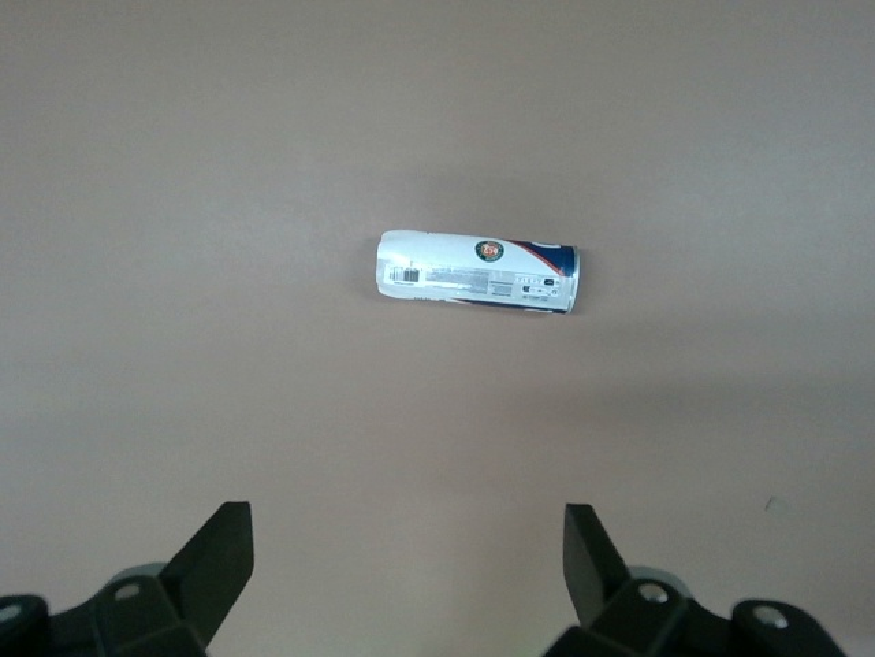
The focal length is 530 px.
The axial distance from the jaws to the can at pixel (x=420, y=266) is 39.8 cm.
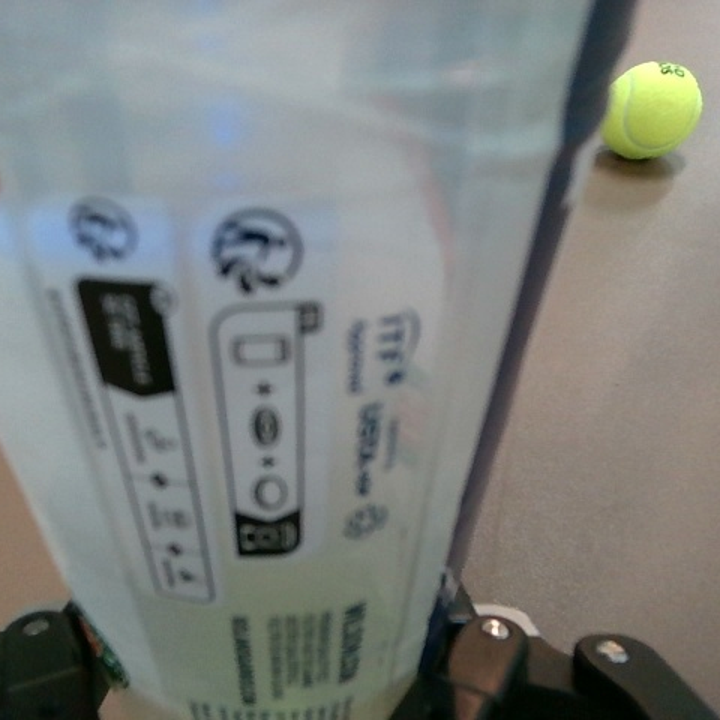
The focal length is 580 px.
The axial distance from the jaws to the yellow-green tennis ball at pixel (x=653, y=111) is 25.4 cm.
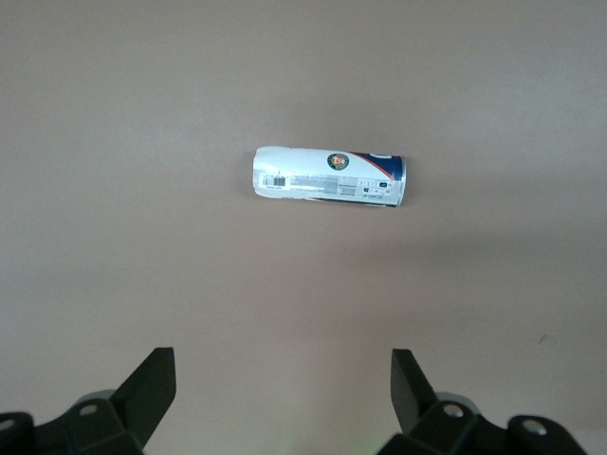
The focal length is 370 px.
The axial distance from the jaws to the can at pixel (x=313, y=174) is 34.9 cm.
